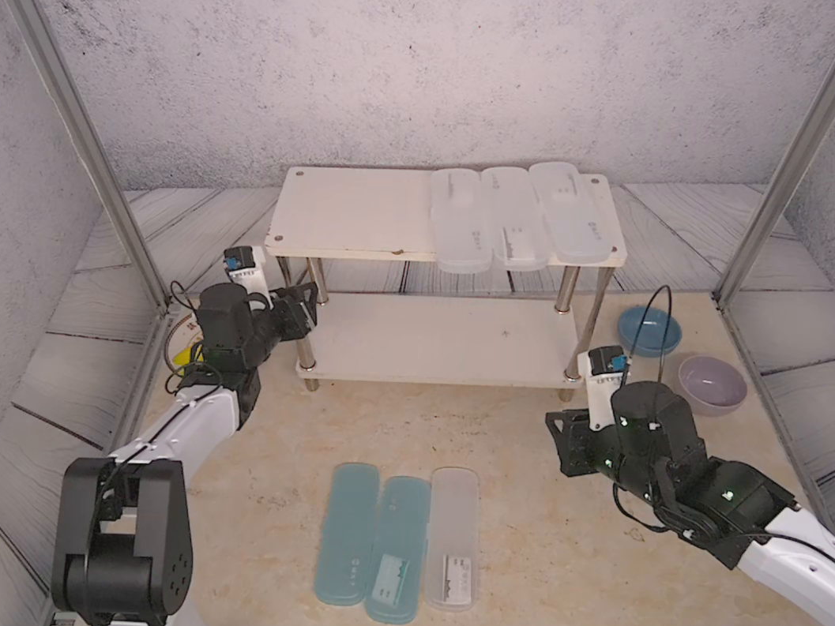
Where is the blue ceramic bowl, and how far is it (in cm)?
(645, 331), 115.7 cm
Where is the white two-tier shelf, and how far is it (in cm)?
(370, 292), 127.5 cm
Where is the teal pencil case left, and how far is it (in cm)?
(346, 545), 89.0 cm
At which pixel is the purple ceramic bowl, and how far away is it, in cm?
(708, 385), 105.3 cm
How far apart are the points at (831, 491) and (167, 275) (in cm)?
128.0
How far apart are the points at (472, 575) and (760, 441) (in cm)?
55.8
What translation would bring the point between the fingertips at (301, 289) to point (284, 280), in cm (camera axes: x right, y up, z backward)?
-1.8, 1.0, 3.5
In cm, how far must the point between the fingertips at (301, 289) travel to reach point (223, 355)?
22.4
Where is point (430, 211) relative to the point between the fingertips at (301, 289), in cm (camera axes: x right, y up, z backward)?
19.5, 10.5, 6.2
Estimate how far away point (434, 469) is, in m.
0.98
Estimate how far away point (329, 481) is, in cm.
96.9
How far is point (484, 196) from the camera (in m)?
0.87
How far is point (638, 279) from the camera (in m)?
1.25
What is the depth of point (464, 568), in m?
0.86
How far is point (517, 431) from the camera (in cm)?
102.6
